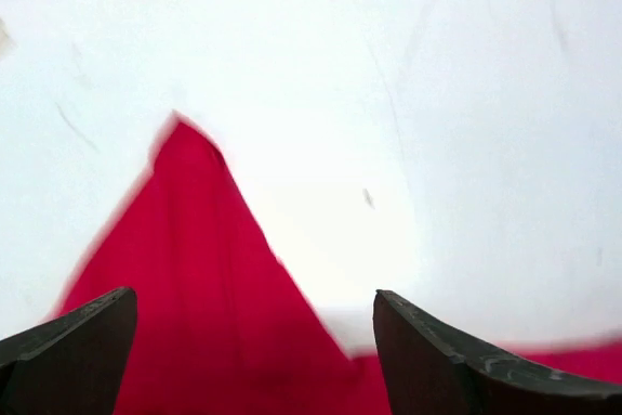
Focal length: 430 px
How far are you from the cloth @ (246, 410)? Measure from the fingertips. 4.8in.
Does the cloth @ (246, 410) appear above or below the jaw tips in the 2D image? Below.
